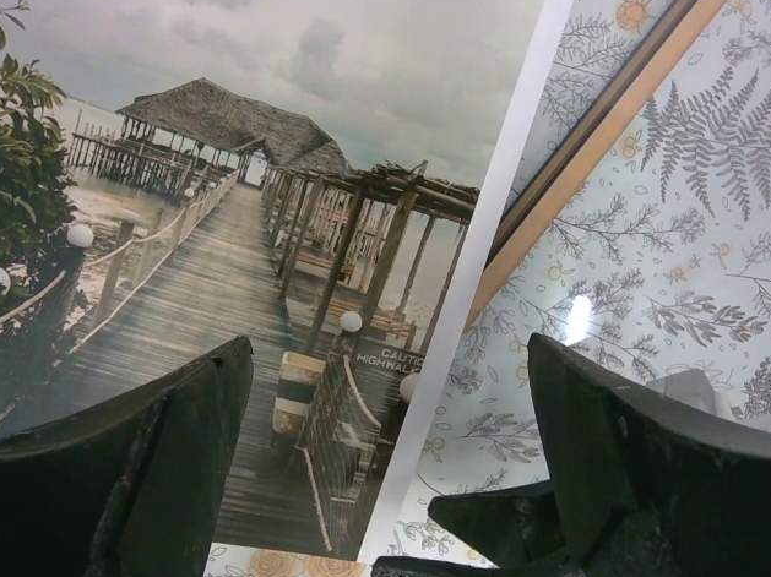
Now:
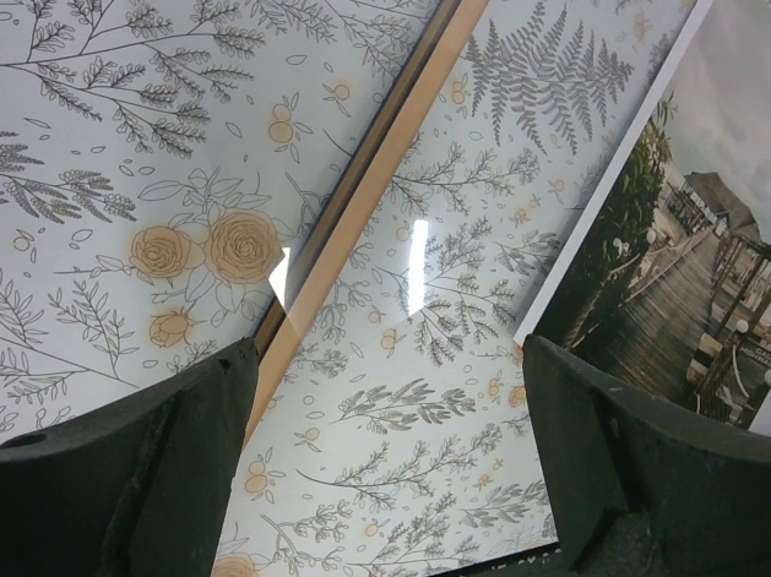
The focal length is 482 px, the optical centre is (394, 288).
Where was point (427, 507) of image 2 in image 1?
hidden
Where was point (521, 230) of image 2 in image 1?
[674, 289]
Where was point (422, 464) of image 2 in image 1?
hidden
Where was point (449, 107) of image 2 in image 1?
[618, 160]
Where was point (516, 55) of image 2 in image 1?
[695, 117]
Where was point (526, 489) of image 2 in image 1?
hidden
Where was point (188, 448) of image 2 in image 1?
on the gripper
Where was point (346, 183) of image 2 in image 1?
[511, 217]
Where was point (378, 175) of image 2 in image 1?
[542, 214]
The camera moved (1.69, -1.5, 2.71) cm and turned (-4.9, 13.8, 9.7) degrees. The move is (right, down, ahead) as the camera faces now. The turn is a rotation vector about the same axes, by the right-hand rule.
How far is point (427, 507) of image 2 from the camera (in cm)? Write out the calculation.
In image 1: hidden, so can't triangulate
Depth by eye ≈ 34.7 cm
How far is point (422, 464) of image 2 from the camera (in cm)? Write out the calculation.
In image 1: hidden, so can't triangulate
Depth by eye ≈ 33.9 cm
